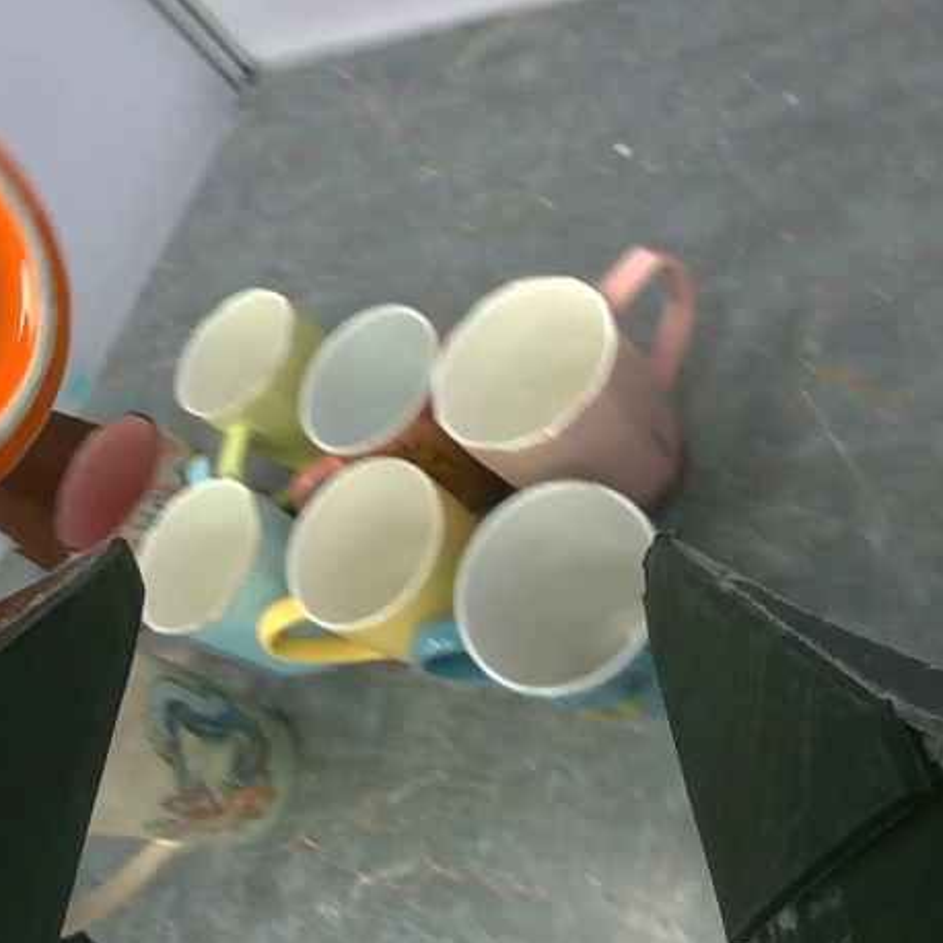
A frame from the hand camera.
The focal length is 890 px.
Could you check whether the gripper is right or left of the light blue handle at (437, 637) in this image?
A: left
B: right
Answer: A
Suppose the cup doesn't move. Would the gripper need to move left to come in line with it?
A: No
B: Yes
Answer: A
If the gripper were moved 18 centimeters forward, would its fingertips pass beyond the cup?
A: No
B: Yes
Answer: B
